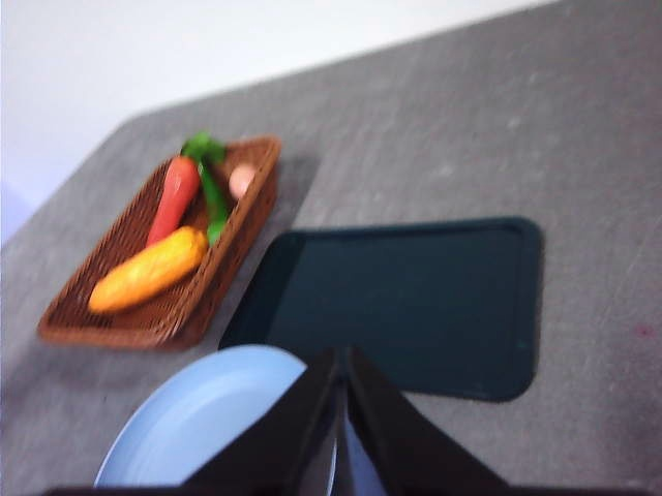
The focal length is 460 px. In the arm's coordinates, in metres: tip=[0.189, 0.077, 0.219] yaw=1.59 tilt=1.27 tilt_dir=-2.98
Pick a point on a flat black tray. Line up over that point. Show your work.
Flat black tray: pixel (409, 305)
Spot straight below the gripper: below the image
Offset right in the image ≈ -0.024 m
Offset up in the image ≈ 0.181 m
Image right, in the arm's axes = (cos(yaw), sin(yaw)) = (cos(1.59), sin(1.59)) = (-0.019, 1.000)
Image up, in the arm's axes = (-sin(yaw), cos(yaw)) = (-1.000, -0.019)
Move = offset right * image right + offset up * image up = -0.024 * (-0.019, 1.000) + 0.181 * (-1.000, -0.019) = (-0.181, -0.027) m
New position = tip + move = (0.189, 0.077) + (-0.181, -0.027) = (0.008, 0.050) m
Distance to move = sqrt((-0.181)^2 + (-0.027)^2) = 0.183 m
Lined up to begin with (within 0.02 m)? 0.183 >= 0.02, so no
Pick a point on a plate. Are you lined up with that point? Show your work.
Plate: pixel (201, 412)
Spot straight below the gripper: below the image
Offset right in the image ≈ -0.213 m
Offset up in the image ≈ 0.134 m
Image right, in the arm's axes = (cos(yaw), sin(yaw)) = (cos(1.59), sin(1.59)) = (-0.019, 1.000)
Image up, in the arm's axes = (-sin(yaw), cos(yaw)) = (-1.000, -0.019)
Move = offset right * image right + offset up * image up = -0.213 * (-0.019, 1.000) + 0.134 * (-1.000, -0.019) = (-0.130, -0.216) m
New position = tip + move = (0.189, 0.077) + (-0.130, -0.216) = (0.059, -0.139) m
Distance to move = sqrt((-0.130)^2 + (-0.216)^2) = 0.252 m
Lined up (within 0.02 m)? 0.252 >= 0.02, so no
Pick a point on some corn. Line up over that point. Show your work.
Corn: pixel (147, 270)
Spot straight below the gripper: below the image
Offset right in the image ≈ -0.275 m
Offset up in the image ≈ 0.276 m
Image right, in the arm's axes = (cos(yaw), sin(yaw)) = (cos(1.59), sin(1.59)) = (-0.019, 1.000)
Image up, in the arm's axes = (-sin(yaw), cos(yaw)) = (-1.000, -0.019)
Move = offset right * image right + offset up * image up = -0.275 * (-0.019, 1.000) + 0.276 * (-1.000, -0.019) = (-0.271, -0.280) m
New position = tip + move = (0.189, 0.077) + (-0.271, -0.280) = (-0.082, -0.203) m
Distance to move = sqrt((-0.271)^2 + (-0.280)^2) = 0.390 m
Lined up to begin with (within 0.02 m)? 0.390 >= 0.02, so no
